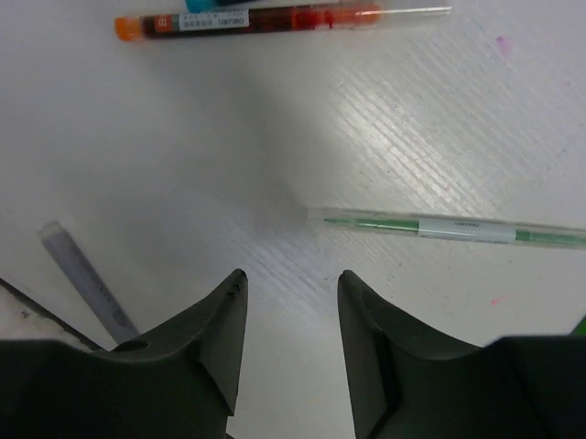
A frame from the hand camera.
If you removed whichever of the grey pen located at [87, 279] or the green pen located at [449, 227] is further left in the image, which would remain?
(A) the green pen
(B) the grey pen
Answer:
A
After a horizontal flip of the picture, which one should I tell a viewer is the rightmost, the grey pen located at [87, 279] or the green pen located at [449, 227]?
(A) the green pen
(B) the grey pen
Answer:
B
Reading the photo row by row from the top, which of the green pen located at [449, 227] or the red pen located at [275, 18] would you reach first?
(A) the red pen
(B) the green pen
Answer:
A
If this image were a map with north pointing up, which of the grey pen located at [87, 279] or the red pen located at [275, 18] would lie further north?
(A) the grey pen
(B) the red pen
Answer:
B
